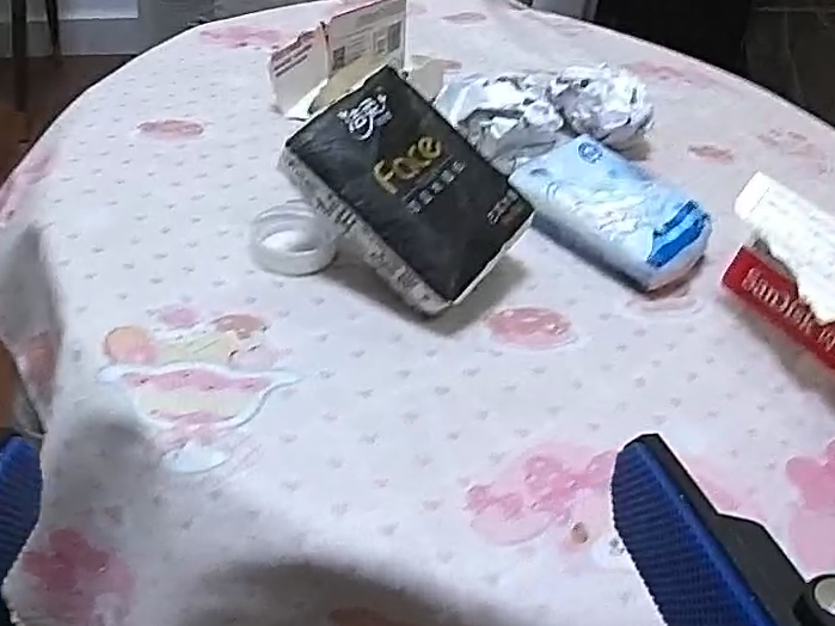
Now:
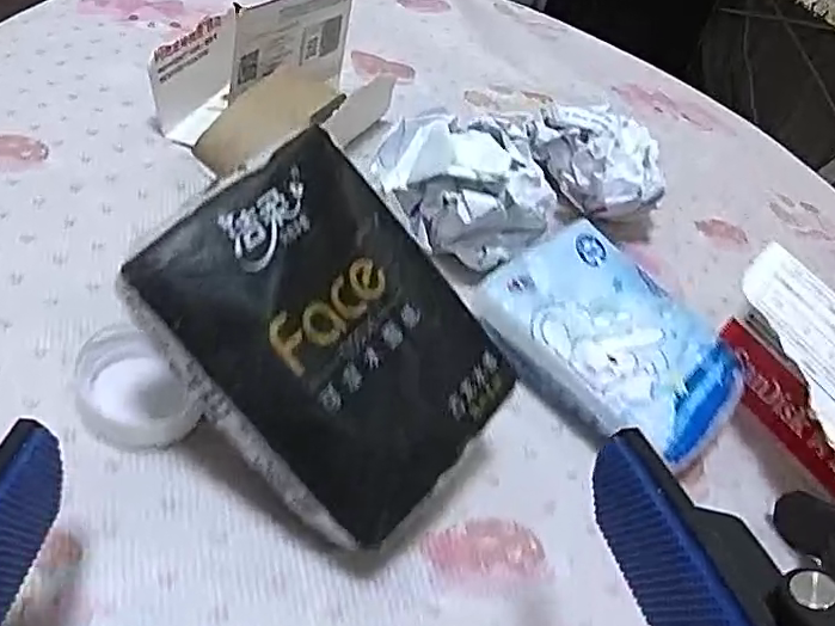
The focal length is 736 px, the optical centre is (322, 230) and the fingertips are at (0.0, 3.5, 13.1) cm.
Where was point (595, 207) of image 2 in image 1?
[600, 135]
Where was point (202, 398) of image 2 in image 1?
[337, 219]
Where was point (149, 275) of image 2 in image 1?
[301, 146]
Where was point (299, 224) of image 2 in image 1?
[385, 116]
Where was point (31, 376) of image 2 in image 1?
[219, 244]
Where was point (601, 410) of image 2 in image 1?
[601, 242]
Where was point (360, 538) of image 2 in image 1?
[441, 295]
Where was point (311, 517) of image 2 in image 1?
[410, 292]
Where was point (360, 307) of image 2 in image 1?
[426, 162]
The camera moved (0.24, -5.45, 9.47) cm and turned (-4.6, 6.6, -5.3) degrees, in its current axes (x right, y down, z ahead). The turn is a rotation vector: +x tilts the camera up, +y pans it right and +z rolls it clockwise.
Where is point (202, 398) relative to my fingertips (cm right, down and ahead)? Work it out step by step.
Same point in image 1: (337, 219)
Lens distortion: small
With the camera's turn undone = (337, 219) rotated by (4.6, -6.6, 5.3) degrees = (256, 157)
Shift in y = 157 - 398 = -241 px
Pixels from centre = 157 - 230 = -73 px
Depth = (focal length * move down - pixels from centre * move ahead) / shift = (736 * (-5.45) - (-73) * 9.47) / (-241) = (-4011.2 - (-691.31)) / (-241) = -3319.89 / (-241) = 13.8 cm
Right of the camera = (x - centre x) * depth / focal length = (202 - 322) * 13.8 / 736 = -2.2 cm
Down from the camera = (y - centre y) * depth / focal length = (398 - 230) * 13.8 / 736 = 3.1 cm
From the fingertips = (right, down, depth) - fingertips = (-2.2, 3.1, 13.8) - (0.0, 3.5, 13.1) = (-2.2, -0.4, 0.7) cm
Between the fingers? maybe
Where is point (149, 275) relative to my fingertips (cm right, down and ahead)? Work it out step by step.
Same point in image 1: (301, 146)
Lens distortion: small
With the camera's turn undone = (301, 146) rotated by (4.6, -6.6, 5.3) degrees = (226, 79)
Shift in y = 79 - 275 = -196 px
Pixels from centre = 79 - 230 = -151 px
Depth = (focal length * move down - pixels from centre * move ahead) / shift = (736 * (-5.45) - (-151) * 9.47) / (-196) = (-4011.2 - (-1429.97)) / (-196) = -2581.23 / (-196) = 13.2 cm
Right of the camera = (x - centre x) * depth / focal length = (149 - 322) * 13.2 / 736 = -3.1 cm
Down from the camera = (y - centre y) * depth / focal length = (275 - 230) * 13.2 / 736 = 0.8 cm
From the fingertips = (right, down, depth) - fingertips = (-3.1, 0.8, 13.2) - (0.0, 3.5, 13.1) = (-3.1, -2.7, 0.1) cm
Between the fingers? no
